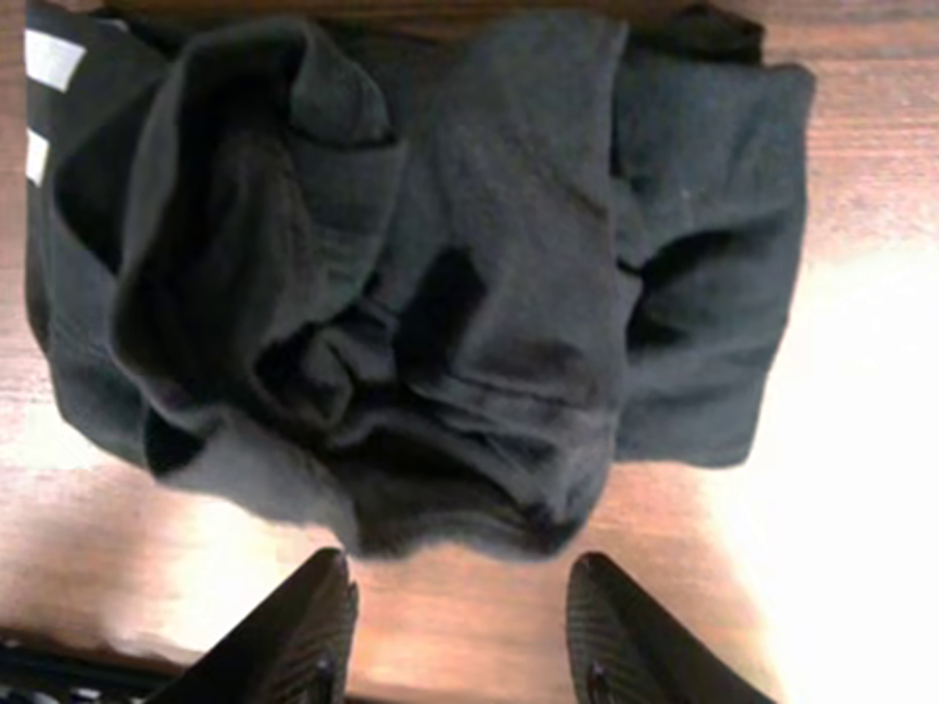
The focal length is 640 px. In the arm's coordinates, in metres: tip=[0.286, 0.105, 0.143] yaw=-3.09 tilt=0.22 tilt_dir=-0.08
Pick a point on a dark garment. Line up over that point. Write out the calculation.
Dark garment: at (413, 257)
Going straight down, the gripper lands at: (553, 286)
Offset right in the image ≈ -0.035 m
Offset up in the image ≈ 0.024 m
Image right, in the arm's axes = (cos(yaw), sin(yaw)) = (cos(-3.09), sin(-3.09)) = (-0.999, -0.052)
Image up, in the arm's axes = (-sin(yaw), cos(yaw)) = (0.052, -0.999)
Move = offset right × image right + offset up × image up = -0.035 × (-0.999, -0.052) + 0.024 × (0.052, -0.999) = (0.036, -0.022) m
New position = tip + move = (0.286, 0.105) + (0.036, -0.022) = (0.322, 0.083) m
Length of the move = √(0.036² + (-0.022)²) = 0.042 m
Lined up before the move (within 0.02 m)? 0.042 ≥ 0.02, so no
